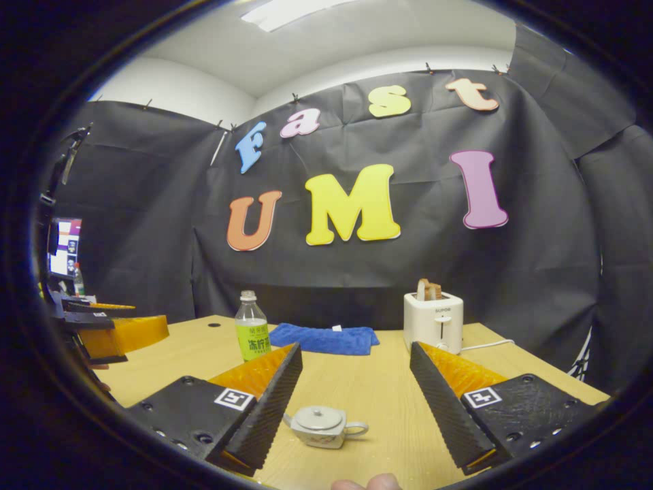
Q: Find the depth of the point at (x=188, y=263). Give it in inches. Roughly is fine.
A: 41 in
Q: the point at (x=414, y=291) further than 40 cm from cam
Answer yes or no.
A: yes
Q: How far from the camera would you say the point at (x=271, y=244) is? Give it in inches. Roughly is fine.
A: 35 in
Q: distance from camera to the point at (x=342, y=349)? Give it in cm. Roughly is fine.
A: 52 cm
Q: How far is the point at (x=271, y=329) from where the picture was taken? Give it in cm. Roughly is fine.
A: 72 cm
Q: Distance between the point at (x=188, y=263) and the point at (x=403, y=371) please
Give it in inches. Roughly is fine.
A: 46 in
